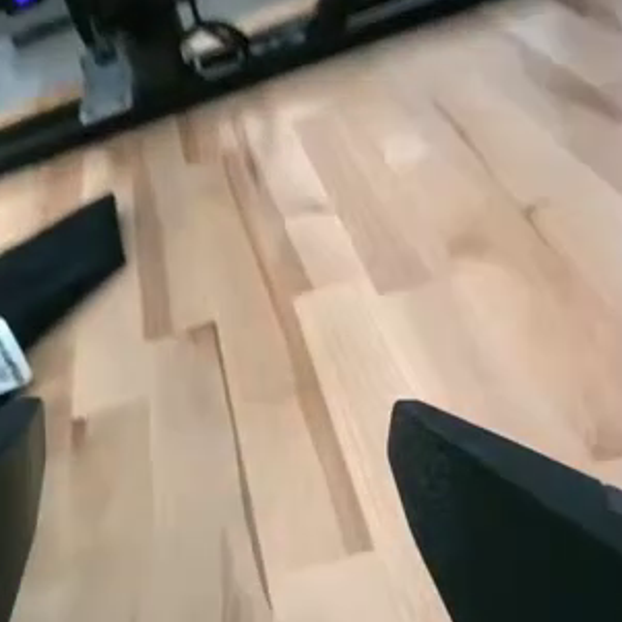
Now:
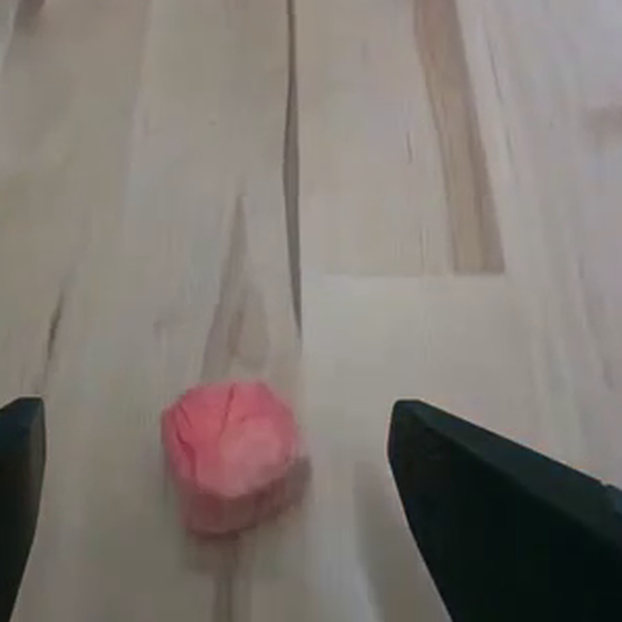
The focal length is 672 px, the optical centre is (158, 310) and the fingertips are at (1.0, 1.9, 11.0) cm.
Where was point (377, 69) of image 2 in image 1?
[283, 433]
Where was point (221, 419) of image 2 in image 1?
out of view
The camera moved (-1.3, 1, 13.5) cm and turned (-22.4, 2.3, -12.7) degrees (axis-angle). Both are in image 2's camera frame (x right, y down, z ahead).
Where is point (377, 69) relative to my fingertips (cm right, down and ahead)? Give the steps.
In image 1: (283, 433)
Lens distortion: small
With the camera's turn undone = (283, 433) rotated by (22.4, -2.3, 12.7) degrees = (254, 191)
Shift in x = 254 - 377 = -123 px
Pixels from centre = 254 - 158 = 96 px
Depth = (focal length * move right - pixels from centre * move ahead) / shift = (672 * (-1.3) - 96 * 13.5) / (-123) = (-873.6 - 1296) / (-123) = -2169.6 / (-123) = 17.6 cm
Right of the camera = (x - centre x) * depth / focal length = (377 - 158) * 17.6 / 672 = 5.7 cm
Down from the camera = (y - centre y) * depth / focal length = (69 - 310) * 17.6 / 672 = -6.3 cm
From the fingertips = (right, down, depth) - fingertips = (5.7, -6.3, 17.6) - (1.0, 1.9, 11.0) = (4.7, -8.2, 6.6) cm
Between the fingers? no
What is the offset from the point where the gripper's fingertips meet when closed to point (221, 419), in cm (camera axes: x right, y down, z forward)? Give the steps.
In image 1: out of view, so can't triangulate
Depth ~ 12.2 cm
Right of the camera = (x - centre x) * depth / focal length = (221 - 158) * 12.2 / 672 = 1.1 cm
Down from the camera = (y - centre y) * depth / focal length = (419 - 310) * 12.2 / 672 = 2.0 cm
From the fingertips = (right, down, depth) - fingertips = (1.1, 2.0, 12.2) - (1.0, 1.9, 11.0) = (0.1, 0.1, 1.2) cm
Between the fingers? maybe
